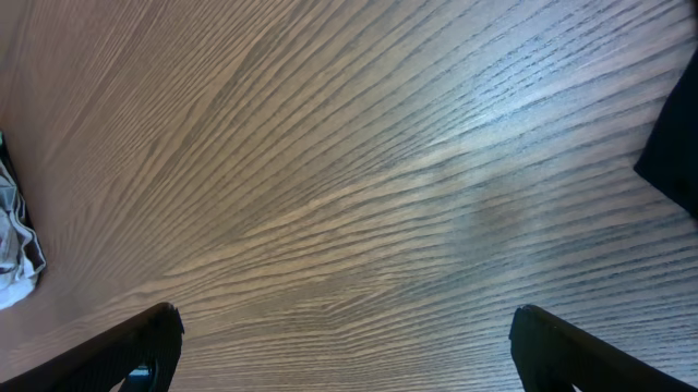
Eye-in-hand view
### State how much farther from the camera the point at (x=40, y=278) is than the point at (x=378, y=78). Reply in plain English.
Around 36.9 centimetres deeper.

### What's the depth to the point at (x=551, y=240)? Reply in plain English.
Somewhere near 17.5 centimetres.

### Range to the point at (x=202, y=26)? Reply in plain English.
Looks like 27.8 centimetres.

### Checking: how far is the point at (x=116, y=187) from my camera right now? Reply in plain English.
It's roughly 39.4 centimetres from the lens.

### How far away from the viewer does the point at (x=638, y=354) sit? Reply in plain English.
Close to 16.4 centimetres.

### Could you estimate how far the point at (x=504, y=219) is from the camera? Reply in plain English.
18.5 centimetres from the camera.

